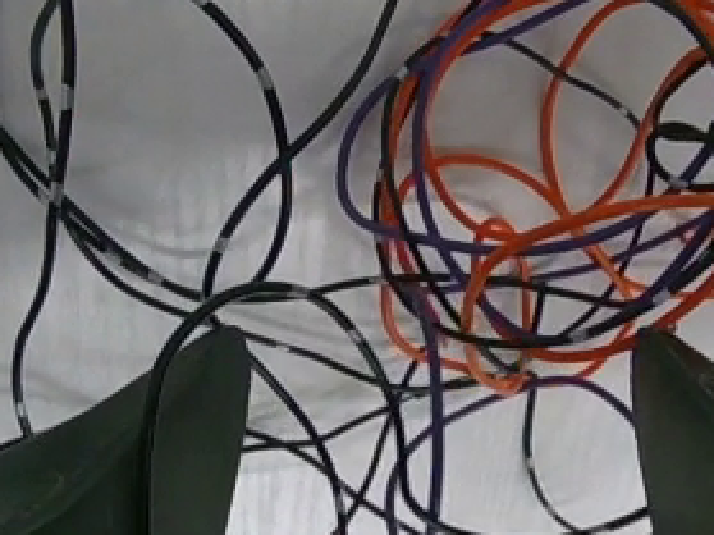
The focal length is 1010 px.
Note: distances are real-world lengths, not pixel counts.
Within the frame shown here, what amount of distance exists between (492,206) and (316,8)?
0.179 feet

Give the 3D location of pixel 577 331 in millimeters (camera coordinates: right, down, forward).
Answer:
(45, 14, 208)

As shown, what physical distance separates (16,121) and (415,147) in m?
0.067

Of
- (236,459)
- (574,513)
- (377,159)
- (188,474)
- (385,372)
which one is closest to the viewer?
(188,474)

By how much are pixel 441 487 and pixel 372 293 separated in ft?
0.161

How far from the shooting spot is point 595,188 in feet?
0.668

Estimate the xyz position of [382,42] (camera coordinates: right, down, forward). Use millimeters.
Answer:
(4, -40, 175)

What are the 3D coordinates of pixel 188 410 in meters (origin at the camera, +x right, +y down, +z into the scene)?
(-0.020, 0.016, 0.116)

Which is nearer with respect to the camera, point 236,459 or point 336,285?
point 236,459

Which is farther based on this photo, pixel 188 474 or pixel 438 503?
pixel 438 503

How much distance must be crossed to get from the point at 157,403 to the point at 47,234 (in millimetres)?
68

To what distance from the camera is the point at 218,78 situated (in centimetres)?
16.8

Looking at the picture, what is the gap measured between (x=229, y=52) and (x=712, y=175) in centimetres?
10.5

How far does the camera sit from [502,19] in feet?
0.585

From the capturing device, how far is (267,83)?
6.73 inches

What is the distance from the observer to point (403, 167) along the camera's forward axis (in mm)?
186

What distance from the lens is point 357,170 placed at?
0.184m

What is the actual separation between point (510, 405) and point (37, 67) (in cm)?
12.3

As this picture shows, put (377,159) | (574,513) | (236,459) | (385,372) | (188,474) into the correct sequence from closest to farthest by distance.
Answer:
(188,474) → (236,459) → (377,159) → (385,372) → (574,513)

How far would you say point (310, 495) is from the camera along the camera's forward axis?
213 millimetres

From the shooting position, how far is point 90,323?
17.9 cm

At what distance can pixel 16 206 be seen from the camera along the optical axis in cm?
16.6

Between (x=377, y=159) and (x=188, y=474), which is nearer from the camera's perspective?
(x=188, y=474)
